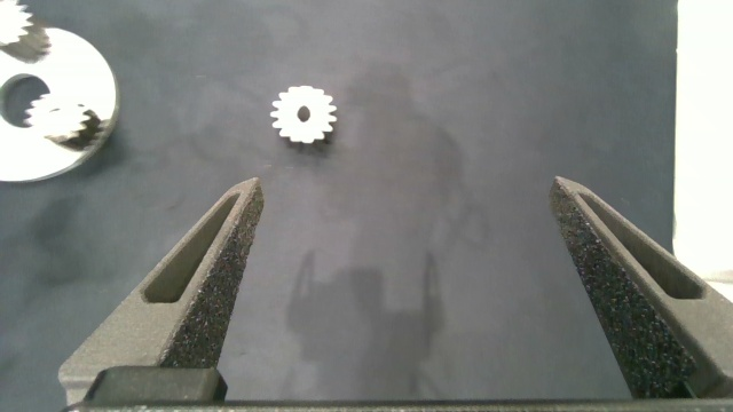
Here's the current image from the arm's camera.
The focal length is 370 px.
Suppose the frame were flipped horizontally; would the small gear @ (304, 116) then be leftward of the smaller gear @ (67, 121)? Answer: yes
With the camera held level facing north, which way from centre lies the smaller gear @ (67, 121), east or west? Answer: west
